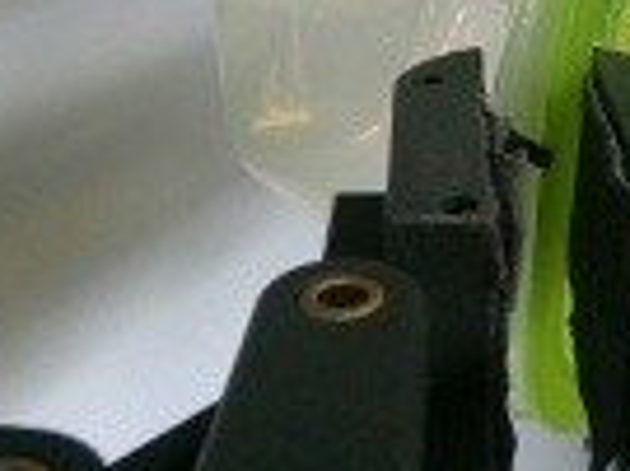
- So how far away from us is pixel (25, 230) in this picture in meters? Roughly is fine.
- About 0.30 meters from the camera.
- i need the depth for pixel (599, 268)
Answer in meters. Roughly is fine.
- 0.09 meters from the camera.
- What depth does the camera see pixel (539, 305) at in meters? Roughly is fine.
- Pixel (539, 305) sits about 0.11 meters away.
- How far is pixel (137, 384) from me, looking through this camera in meters? Roughly is fine.
- 0.30 meters from the camera.
- how far away is pixel (287, 6) from the camera in this shot
Answer in meters. Roughly is fine.
- Somewhere near 0.17 meters.
- Please report the distance between the lens and pixel (305, 30). Answer in meters. Roughly is fine.
- The camera is 0.17 meters from pixel (305, 30).
